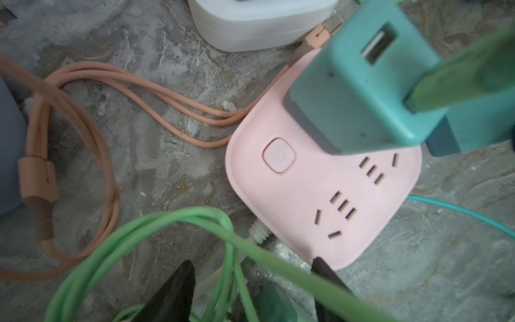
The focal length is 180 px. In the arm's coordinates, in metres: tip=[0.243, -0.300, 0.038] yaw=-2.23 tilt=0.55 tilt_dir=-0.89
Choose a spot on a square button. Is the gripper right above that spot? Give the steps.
Square button: pixel (278, 153)
Going straight down, the gripper lands at: (245, 247)
Gap right in the image ≈ 0.014 m
Gap up in the image ≈ 0.056 m
Image right, in the arm's axes = (cos(yaw), sin(yaw)) = (cos(-2.23), sin(-2.23)) = (-0.612, -0.790)
Image up, in the arm's axes = (-sin(yaw), cos(yaw)) = (0.790, -0.612)
Move = gap right × image right + gap up × image up = 0.014 × (-0.612, -0.790) + 0.056 × (0.790, -0.612) = (0.036, -0.045) m
Goal = tip + move = (0.243, -0.300) + (0.036, -0.045) = (0.279, -0.345) m
Distance to move = √(0.036² + (-0.045)²) = 0.058 m
Lined up (within 0.02 m)? 0.058 ≥ 0.02, so no
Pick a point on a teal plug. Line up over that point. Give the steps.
Teal plug: pixel (344, 99)
Going straight down, the gripper lands at: (245, 247)
Gap right in the image ≈ 0.024 m
Gap up in the image ≈ 0.068 m
Image right, in the arm's axes = (cos(yaw), sin(yaw)) = (cos(-2.23), sin(-2.23)) = (-0.612, -0.790)
Image up, in the arm's axes = (-sin(yaw), cos(yaw)) = (0.790, -0.612)
Move = gap right × image right + gap up × image up = 0.024 × (-0.612, -0.790) + 0.068 × (0.790, -0.612) = (0.039, -0.061) m
Goal = tip + move = (0.243, -0.300) + (0.039, -0.061) = (0.282, -0.361) m
Distance to move = √(0.039² + (-0.061)²) = 0.072 m
Lined up before moving (within 0.02 m)? 0.072 ≥ 0.02, so no
